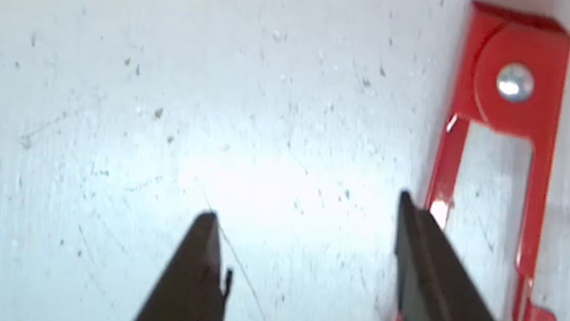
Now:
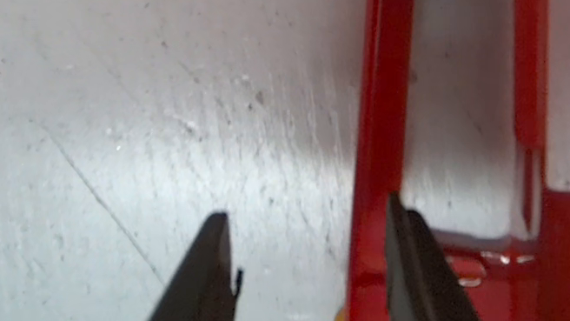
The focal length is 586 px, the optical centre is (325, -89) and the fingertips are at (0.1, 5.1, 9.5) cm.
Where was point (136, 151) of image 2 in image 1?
[257, 211]
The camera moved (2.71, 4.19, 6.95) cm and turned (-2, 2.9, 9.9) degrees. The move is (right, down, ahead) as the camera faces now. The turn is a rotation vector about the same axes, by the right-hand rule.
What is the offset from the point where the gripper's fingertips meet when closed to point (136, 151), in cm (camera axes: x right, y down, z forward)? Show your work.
In image 1: (257, 211)
Lens distortion: small
Without the rotation = (257, 211) rotated by (2, -2.9, -9.9) degrees = (279, 197)
Disparity in x = 279 - 136 = 143 px
Pixels from centre = 279 - 325 = -46 px
Depth = (focal length * move right - pixels from centre * move ahead) / disparity = (586 * 2.71 - (-46) * 6.95) / 143 = (1588.06 - (-319.7)) / 143 = 1907.76 / 143 = 13.3 cm
Right of the camera: about -4.3 cm
Down from the camera: about 5.1 cm
From the fingertips = (right, down, depth) - fingertips = (-4.3, 5.1, 13.3) - (0.1, 5.1, 9.5) = (-4.4, 0.0, 3.8) cm
If I closed now, would that point be between the fingertips? no
